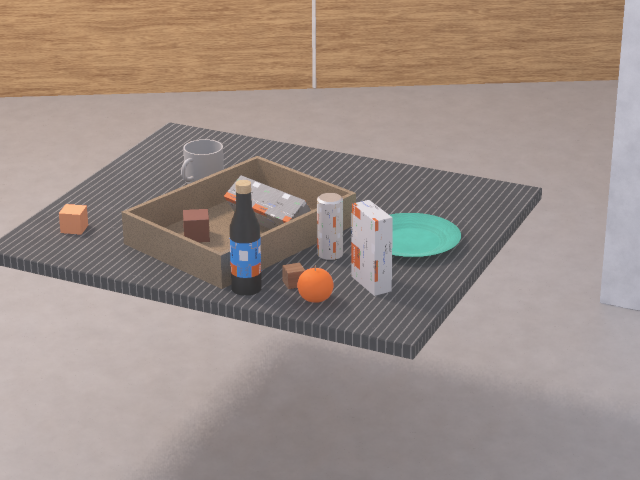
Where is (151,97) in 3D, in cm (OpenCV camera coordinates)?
(-62.2, -52.6, 569.8)

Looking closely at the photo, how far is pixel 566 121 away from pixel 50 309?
6.908ft

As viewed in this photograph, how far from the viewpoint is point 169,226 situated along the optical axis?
10.926 feet

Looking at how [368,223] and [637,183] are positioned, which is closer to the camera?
[368,223]

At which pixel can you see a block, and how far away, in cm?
(292, 274), 306.4 cm

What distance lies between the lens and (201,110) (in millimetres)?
5579

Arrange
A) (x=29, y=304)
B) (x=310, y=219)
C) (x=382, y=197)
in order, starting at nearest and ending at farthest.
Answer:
(x=310, y=219), (x=382, y=197), (x=29, y=304)

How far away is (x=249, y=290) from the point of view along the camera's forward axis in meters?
3.05

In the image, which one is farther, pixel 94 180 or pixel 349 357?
pixel 349 357

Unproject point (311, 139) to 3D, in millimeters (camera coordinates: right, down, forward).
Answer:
(-29, -347, 5329)

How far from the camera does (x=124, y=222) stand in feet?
10.61

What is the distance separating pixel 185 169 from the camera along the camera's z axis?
347.9 cm

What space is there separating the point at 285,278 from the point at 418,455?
742mm

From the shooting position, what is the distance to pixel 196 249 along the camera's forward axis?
309.4 cm

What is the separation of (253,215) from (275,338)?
1.15m

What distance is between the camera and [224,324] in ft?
13.69

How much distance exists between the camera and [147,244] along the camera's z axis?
3.20m

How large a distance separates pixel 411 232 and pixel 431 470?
0.61 meters
